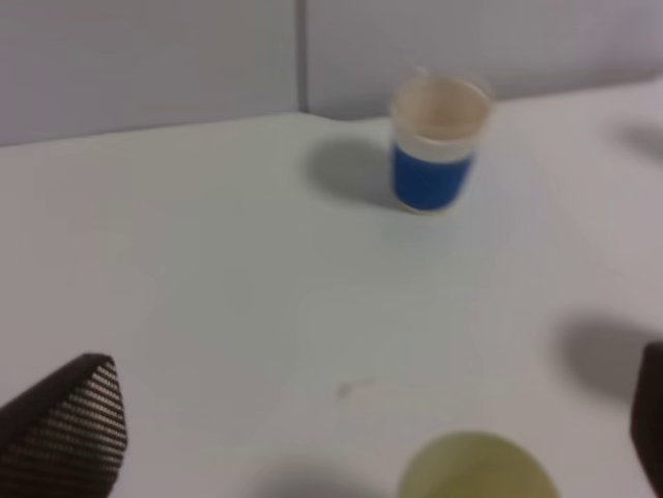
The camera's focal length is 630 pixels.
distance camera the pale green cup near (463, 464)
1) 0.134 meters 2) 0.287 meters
2
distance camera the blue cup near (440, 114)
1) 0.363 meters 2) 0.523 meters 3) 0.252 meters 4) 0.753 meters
2
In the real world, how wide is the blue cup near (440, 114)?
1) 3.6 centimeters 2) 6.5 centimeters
2
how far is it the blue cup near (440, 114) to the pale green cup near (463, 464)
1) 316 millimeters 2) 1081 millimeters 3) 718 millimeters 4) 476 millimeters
1
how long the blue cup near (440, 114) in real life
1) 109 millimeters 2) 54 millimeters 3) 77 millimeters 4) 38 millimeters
1
